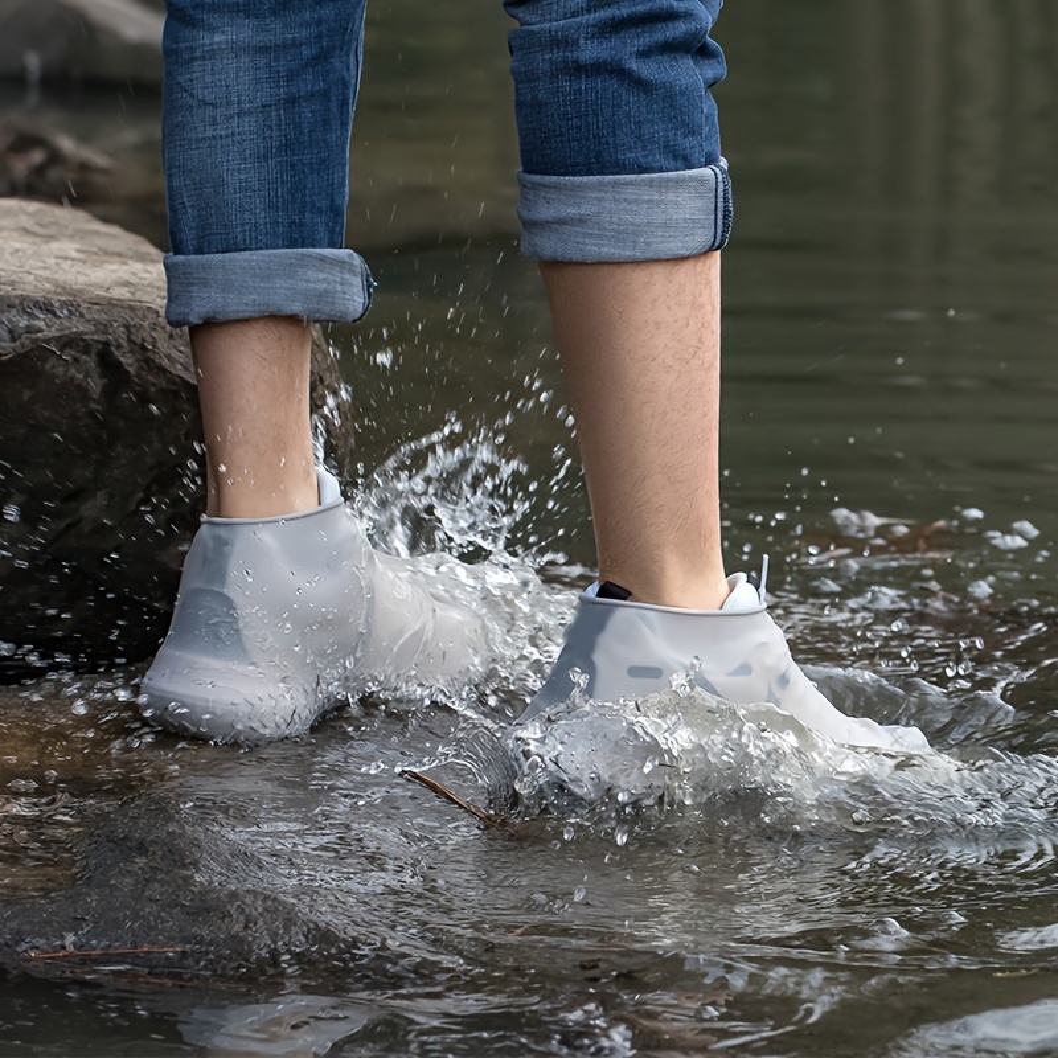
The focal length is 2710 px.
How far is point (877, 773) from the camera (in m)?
1.907
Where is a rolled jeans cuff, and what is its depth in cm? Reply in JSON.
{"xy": [627, 214], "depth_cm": 186.2}
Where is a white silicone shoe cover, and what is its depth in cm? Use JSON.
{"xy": [693, 652], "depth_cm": 190.0}
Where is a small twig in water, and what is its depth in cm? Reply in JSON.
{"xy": [102, 952], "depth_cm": 164.9}
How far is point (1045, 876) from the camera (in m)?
1.786
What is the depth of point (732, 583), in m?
1.941
